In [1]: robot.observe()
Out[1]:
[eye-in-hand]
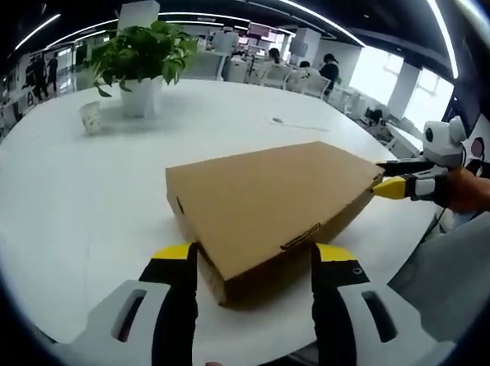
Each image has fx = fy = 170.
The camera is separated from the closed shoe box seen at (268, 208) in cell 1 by 14 cm.
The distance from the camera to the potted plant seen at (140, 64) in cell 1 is 32 cm.
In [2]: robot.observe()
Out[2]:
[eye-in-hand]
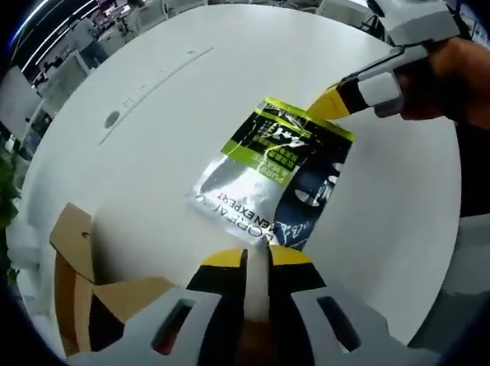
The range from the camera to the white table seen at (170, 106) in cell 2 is 22 cm.
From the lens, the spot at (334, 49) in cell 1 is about 439 cm away.
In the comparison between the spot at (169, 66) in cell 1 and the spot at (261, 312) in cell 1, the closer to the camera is the spot at (261, 312) in cell 1.
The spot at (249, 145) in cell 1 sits 44 cm from the camera.
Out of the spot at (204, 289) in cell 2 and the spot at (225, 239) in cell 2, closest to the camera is the spot at (204, 289) in cell 2.
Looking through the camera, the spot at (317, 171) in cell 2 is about 16 cm away.
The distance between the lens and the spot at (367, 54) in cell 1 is 349 cm.
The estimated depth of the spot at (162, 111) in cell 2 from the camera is 22 cm.
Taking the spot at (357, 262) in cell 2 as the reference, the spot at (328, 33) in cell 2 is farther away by 15 cm.
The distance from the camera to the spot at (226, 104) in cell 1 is 63 cm.
